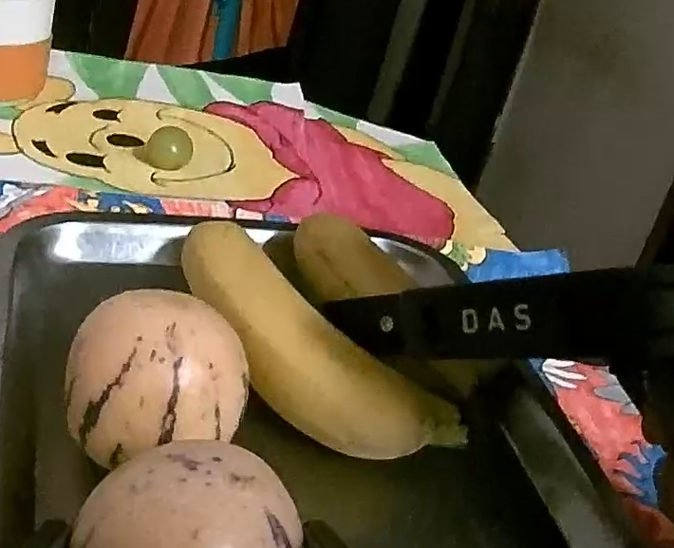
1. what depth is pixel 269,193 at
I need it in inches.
Approximately 15.7 inches.
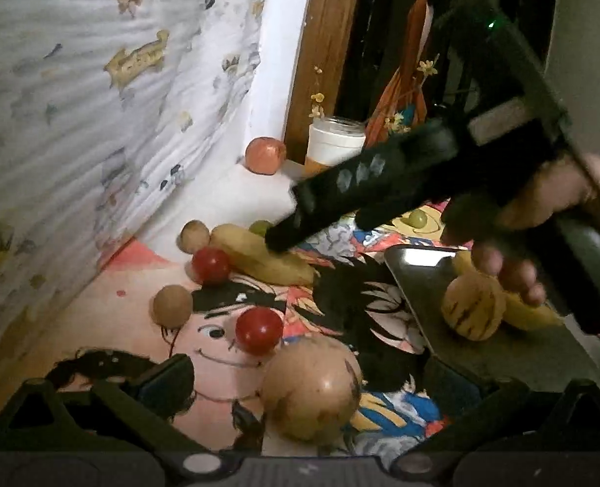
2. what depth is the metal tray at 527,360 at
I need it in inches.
Approximately 9.6 inches.
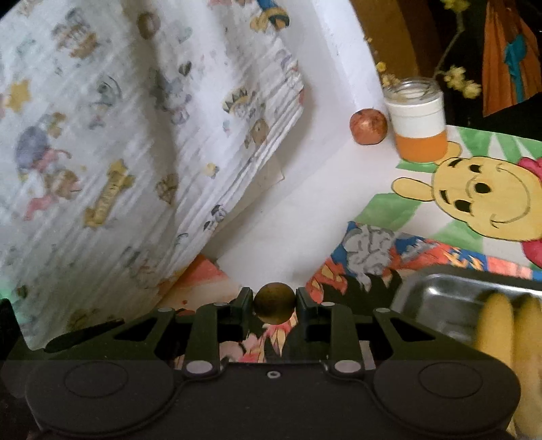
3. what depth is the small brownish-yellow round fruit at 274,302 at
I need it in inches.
Approximately 5.0 inches.
